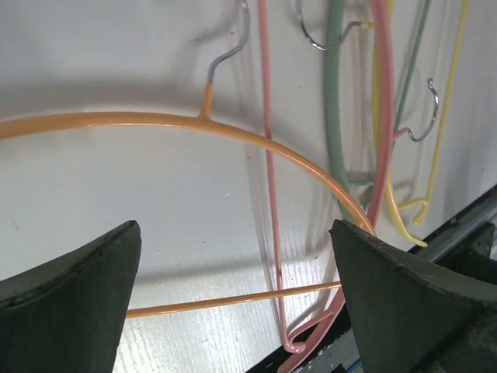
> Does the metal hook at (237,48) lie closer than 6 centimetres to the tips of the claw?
No.
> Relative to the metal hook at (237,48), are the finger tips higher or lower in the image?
Lower.
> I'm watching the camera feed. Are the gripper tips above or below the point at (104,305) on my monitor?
Above.
